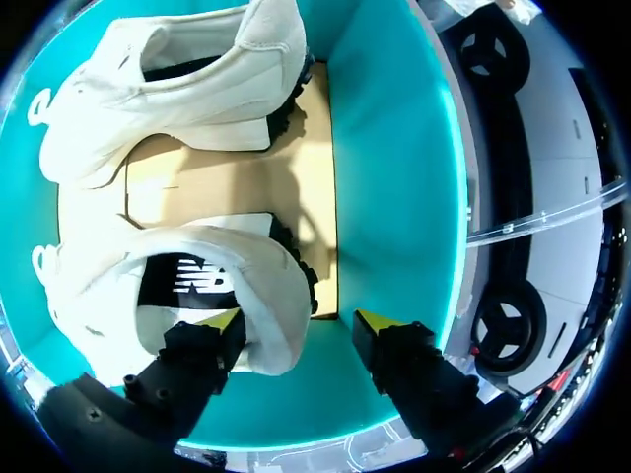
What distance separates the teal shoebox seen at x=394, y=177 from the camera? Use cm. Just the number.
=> 10
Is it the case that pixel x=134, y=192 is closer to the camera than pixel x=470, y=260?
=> yes
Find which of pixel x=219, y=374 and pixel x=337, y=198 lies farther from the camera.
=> pixel x=337, y=198
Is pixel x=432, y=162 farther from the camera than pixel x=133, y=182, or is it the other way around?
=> pixel x=133, y=182
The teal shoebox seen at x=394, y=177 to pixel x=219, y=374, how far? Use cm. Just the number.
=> 13
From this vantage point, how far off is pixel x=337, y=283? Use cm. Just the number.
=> 20
